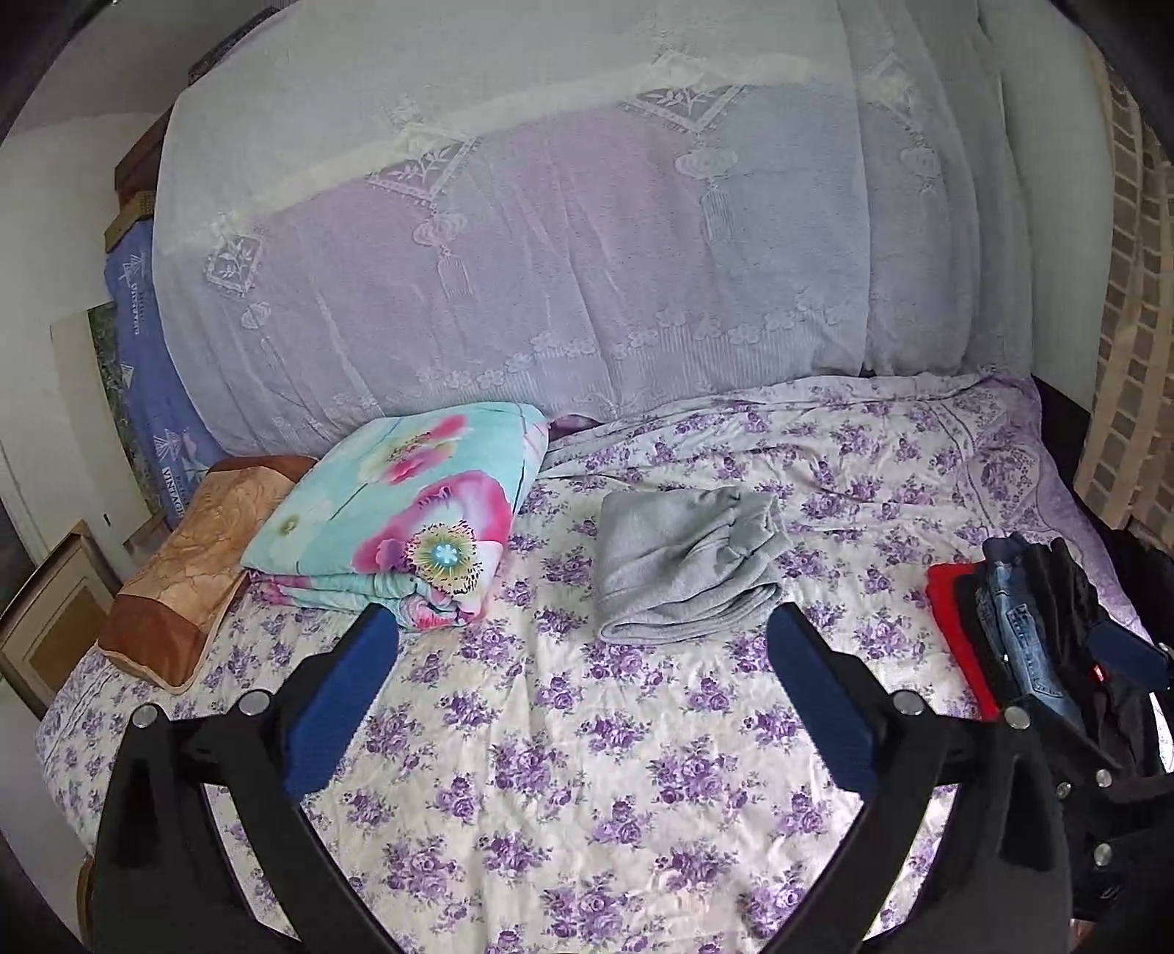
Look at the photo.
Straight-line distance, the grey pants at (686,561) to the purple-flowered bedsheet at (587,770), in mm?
roughly 254 millimeters

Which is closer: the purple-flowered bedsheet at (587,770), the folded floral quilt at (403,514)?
the purple-flowered bedsheet

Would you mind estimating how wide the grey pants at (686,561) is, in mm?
roughly 214 millimeters

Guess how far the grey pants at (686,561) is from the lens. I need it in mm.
roughly 500 millimeters

